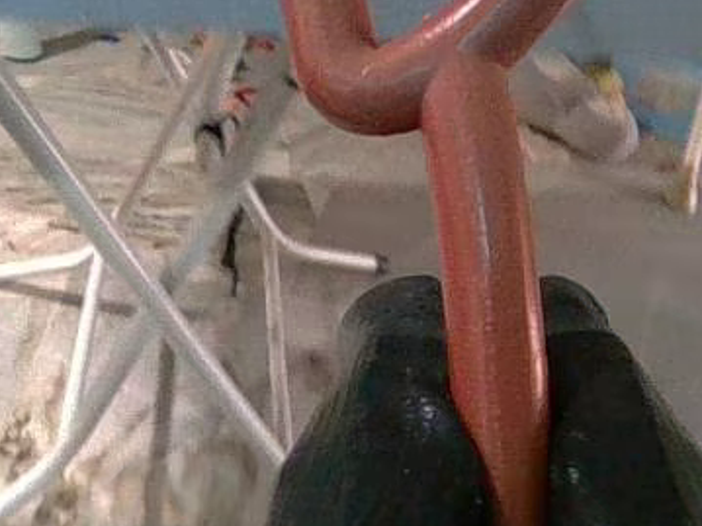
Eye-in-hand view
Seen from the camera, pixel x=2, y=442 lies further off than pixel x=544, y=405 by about 91.3 cm.
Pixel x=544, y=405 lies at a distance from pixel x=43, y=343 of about 113.3 cm.
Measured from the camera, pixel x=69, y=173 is 58.4 cm away.
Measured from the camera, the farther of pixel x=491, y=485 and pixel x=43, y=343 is pixel x=43, y=343.
